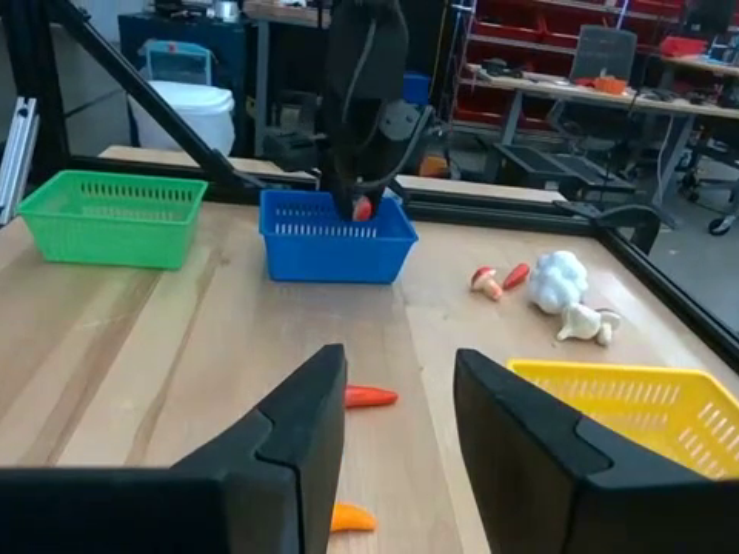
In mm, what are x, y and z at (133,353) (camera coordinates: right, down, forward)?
(-180, 58, 373)

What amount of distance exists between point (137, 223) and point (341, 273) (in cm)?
19.3

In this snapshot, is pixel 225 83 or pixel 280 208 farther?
pixel 225 83

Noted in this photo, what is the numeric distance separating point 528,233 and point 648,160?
138.76 inches

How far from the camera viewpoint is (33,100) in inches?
21.78

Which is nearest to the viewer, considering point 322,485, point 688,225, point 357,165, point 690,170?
point 322,485

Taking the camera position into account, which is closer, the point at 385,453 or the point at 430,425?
the point at 385,453

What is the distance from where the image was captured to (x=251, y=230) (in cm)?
58.1

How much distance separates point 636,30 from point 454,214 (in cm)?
367.6

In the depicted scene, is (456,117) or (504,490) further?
(456,117)

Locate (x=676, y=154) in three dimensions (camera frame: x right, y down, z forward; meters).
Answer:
(2.040, -0.813, 3.361)

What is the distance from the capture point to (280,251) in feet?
1.529

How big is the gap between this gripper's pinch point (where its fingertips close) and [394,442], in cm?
24.2

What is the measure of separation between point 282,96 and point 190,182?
236.0 cm

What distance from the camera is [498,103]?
3.593 m

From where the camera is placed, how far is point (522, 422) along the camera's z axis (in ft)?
0.239

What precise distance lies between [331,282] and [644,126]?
3.690 m

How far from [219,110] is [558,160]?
157.2 centimetres

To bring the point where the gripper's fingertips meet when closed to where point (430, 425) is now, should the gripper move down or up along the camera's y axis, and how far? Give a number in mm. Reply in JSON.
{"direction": "down", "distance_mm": 85}

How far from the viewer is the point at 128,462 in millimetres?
291

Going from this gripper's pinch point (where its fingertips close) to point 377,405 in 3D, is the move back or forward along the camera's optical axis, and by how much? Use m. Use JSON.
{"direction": "forward", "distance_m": 0.252}

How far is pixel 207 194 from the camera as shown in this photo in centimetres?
63.2

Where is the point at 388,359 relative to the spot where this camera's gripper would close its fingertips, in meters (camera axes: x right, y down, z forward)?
(0.008, 0.048, 0.299)

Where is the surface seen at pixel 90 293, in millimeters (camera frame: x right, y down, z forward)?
(-245, 14, 430)

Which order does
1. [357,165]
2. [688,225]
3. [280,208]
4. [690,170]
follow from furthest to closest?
[690,170], [688,225], [280,208], [357,165]

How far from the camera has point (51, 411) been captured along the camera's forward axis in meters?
0.314

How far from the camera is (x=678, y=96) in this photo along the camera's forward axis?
3283 mm
